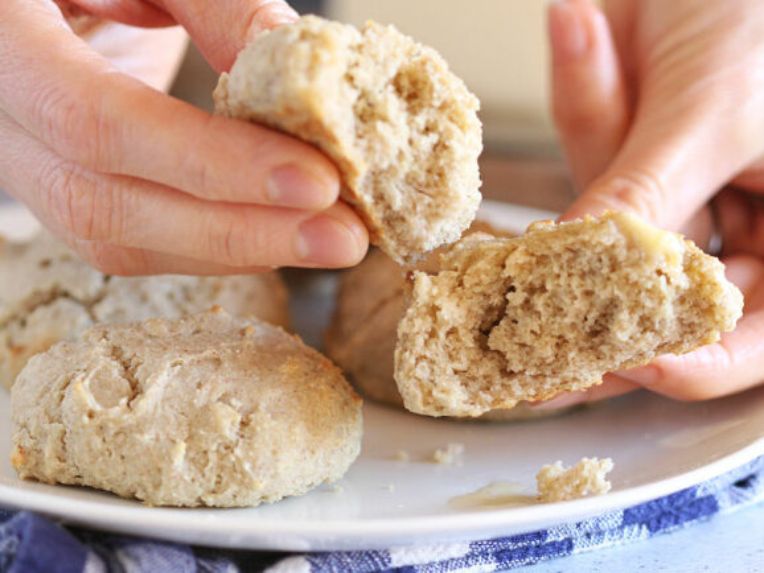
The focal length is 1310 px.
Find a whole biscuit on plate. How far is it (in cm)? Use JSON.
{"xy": [187, 412], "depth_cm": 25.2}
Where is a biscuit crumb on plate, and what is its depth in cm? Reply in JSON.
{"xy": [574, 479], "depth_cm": 25.9}
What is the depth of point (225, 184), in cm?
23.6
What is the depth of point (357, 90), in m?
0.23
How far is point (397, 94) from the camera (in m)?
0.24
